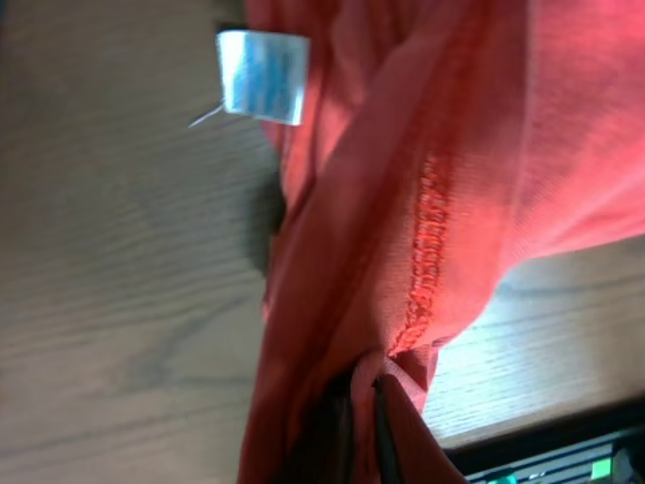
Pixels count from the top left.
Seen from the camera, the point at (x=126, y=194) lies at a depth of 20.8cm.
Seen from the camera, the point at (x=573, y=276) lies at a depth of 24.9cm.
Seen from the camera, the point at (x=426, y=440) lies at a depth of 6.3cm.
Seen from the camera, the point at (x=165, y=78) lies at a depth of 18.2cm.
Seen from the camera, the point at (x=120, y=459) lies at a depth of 31.0cm.
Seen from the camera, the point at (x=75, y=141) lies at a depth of 19.4cm.
